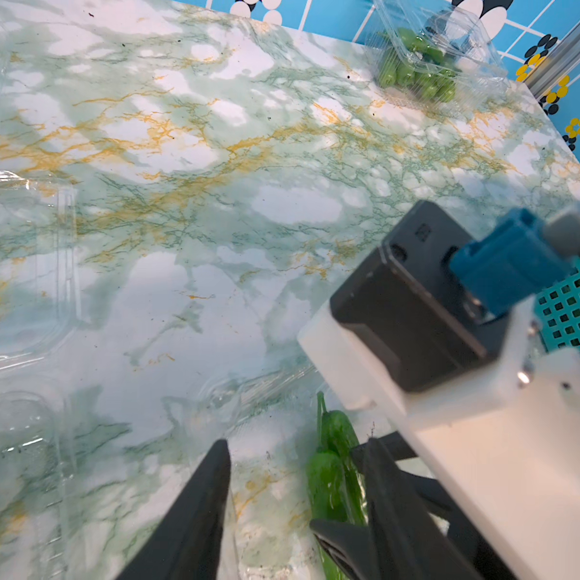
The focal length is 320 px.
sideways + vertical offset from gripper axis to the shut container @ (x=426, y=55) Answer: right 15.7 cm, then up 12.8 cm
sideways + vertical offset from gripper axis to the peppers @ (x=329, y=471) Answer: right 2.1 cm, then down 8.6 cm
